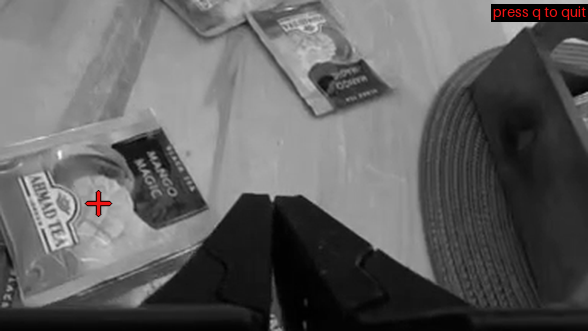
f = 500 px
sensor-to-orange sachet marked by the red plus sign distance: 19 cm
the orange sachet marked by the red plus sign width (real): 7 cm
